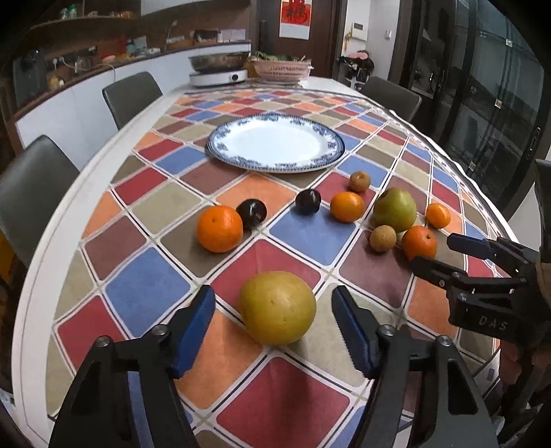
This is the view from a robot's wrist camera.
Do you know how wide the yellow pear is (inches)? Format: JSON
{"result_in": 1.8}
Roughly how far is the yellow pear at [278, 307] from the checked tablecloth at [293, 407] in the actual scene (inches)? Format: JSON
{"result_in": 3.0}
